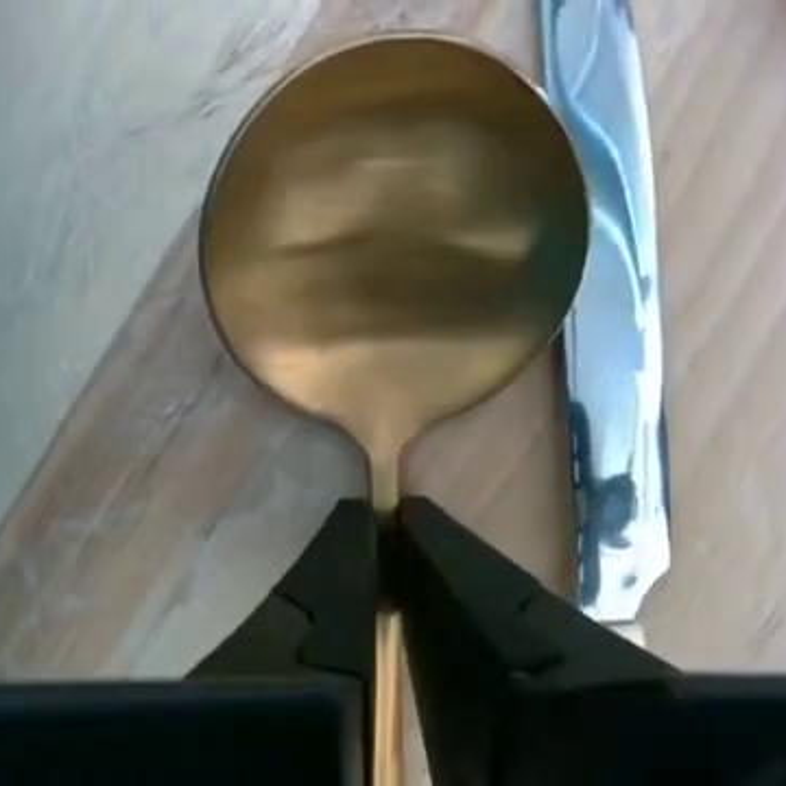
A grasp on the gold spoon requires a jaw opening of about 0.050 m.
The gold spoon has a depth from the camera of 0.095 m.
